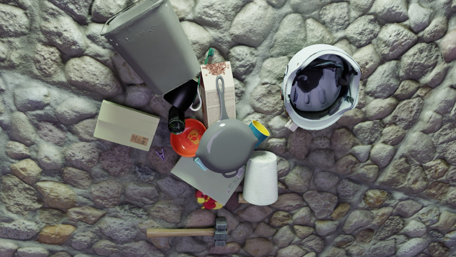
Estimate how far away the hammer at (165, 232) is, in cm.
131.3
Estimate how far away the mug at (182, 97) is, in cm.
103.8
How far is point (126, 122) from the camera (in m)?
1.052
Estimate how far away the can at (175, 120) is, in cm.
104.0
